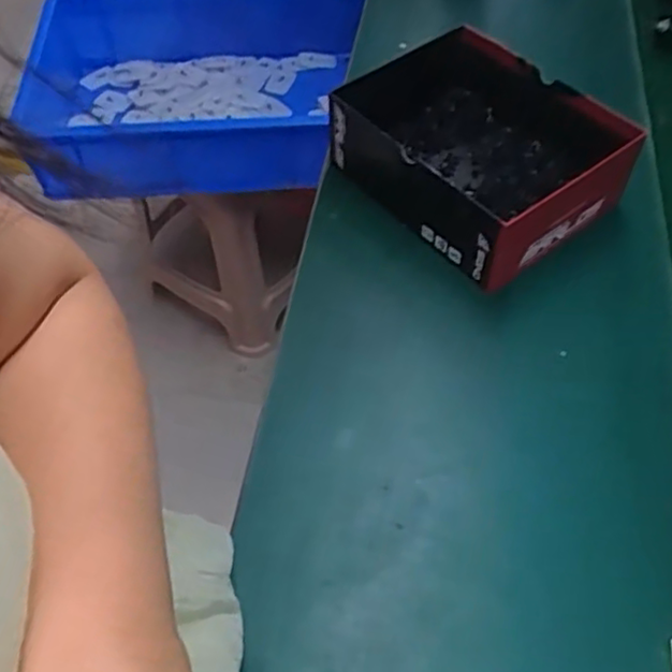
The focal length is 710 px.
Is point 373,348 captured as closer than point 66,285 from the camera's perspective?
No

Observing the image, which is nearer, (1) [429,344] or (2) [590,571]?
(2) [590,571]

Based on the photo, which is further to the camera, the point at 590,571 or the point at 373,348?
the point at 373,348

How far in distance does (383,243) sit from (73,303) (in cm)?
44.6

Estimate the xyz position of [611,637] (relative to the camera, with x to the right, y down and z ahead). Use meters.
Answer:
(0.184, 0.201, 0.474)

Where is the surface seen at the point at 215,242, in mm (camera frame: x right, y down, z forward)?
(-239, -186, 1406)

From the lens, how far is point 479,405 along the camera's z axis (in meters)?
0.59

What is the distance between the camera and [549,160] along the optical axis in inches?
29.32

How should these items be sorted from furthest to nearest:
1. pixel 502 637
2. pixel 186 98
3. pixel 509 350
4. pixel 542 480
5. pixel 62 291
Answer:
pixel 186 98 > pixel 509 350 > pixel 542 480 > pixel 502 637 > pixel 62 291

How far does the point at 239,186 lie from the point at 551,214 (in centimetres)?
63.6

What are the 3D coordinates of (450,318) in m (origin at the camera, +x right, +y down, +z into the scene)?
(0.104, -0.016, 0.644)

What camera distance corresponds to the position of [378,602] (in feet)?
1.61

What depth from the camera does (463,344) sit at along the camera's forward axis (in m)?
0.63

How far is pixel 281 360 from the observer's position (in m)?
0.61

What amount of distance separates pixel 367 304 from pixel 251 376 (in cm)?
93.5

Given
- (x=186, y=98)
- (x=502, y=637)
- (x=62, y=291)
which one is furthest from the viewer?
(x=186, y=98)

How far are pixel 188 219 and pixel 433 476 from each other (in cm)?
96.3

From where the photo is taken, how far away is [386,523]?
52.8cm

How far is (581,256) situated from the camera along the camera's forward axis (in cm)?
68.9

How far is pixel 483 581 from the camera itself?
1.622 ft

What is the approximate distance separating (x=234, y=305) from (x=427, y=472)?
39.75 inches

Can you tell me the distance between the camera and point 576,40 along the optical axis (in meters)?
1.09

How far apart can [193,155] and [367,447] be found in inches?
27.90
